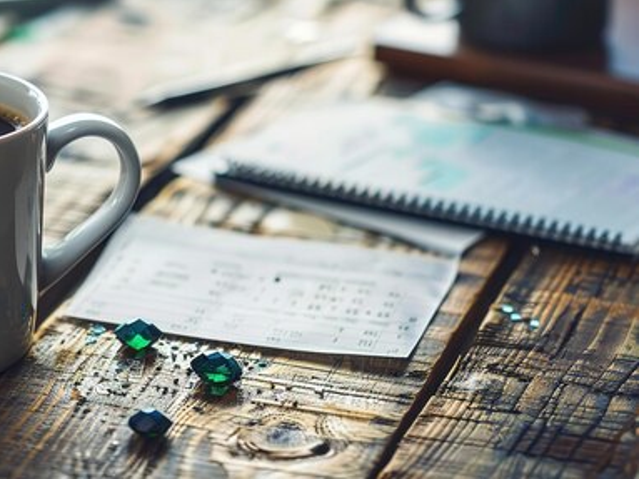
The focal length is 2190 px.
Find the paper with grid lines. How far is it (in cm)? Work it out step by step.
Pixel: (264, 291)
Endpoints: (90, 274), (437, 304)
Span in pixels = √((437 − 90)² + (304 − 274)²) = 348 px
Real span ≈ 12.1 cm
Distance = focal length × real span / span in pixels = 2190 × 12.1 / 348 = 76.1 cm
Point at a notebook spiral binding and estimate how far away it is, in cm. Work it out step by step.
Pixel: (436, 207)
Endpoints: (229, 171), (636, 247)
Span in pixels = √((636 − 229)² + (247 − 171)²) = 414 px
Real span ≈ 15.4 cm
Distance = focal length × real span / span in pixels = 2190 × 15.4 / 414 = 81.5 cm
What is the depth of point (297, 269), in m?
0.780
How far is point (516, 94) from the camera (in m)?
0.968
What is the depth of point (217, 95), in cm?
96.9
